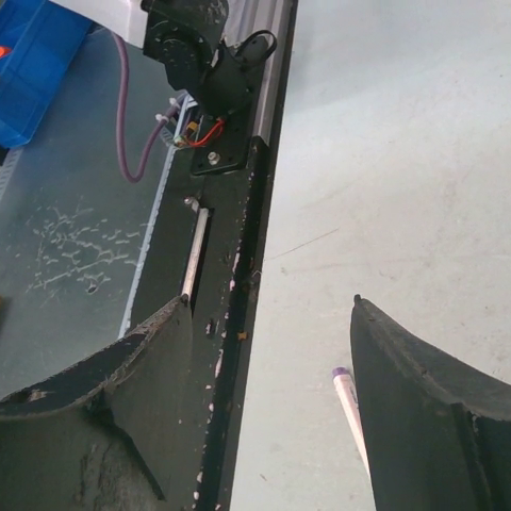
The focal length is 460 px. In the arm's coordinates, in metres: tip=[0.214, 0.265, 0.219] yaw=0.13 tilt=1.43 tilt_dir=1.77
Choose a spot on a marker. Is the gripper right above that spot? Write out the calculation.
Marker: at (345, 391)
Going straight down, the gripper lands at: (404, 418)
Gap right in the picture ≈ -0.038 m
Gap up in the picture ≈ 0.020 m
Picture right, in the arm's axes = (cos(yaw), sin(yaw)) = (cos(0.13), sin(0.13)) = (0.992, 0.130)
Picture up, in the arm's axes = (-sin(yaw), cos(yaw)) = (-0.130, 0.992)
Move = gap right · picture right + gap up · picture up = -0.038 · (0.992, 0.130) + 0.020 · (-0.130, 0.992) = (-0.040, 0.015) m
New position = tip + move = (0.214, 0.265) + (-0.040, 0.015) = (0.174, 0.280) m
Length of the move = √((-0.040)² + 0.015²) = 0.043 m
Lined up (within 0.02 m)? 0.043 ≥ 0.02, so no
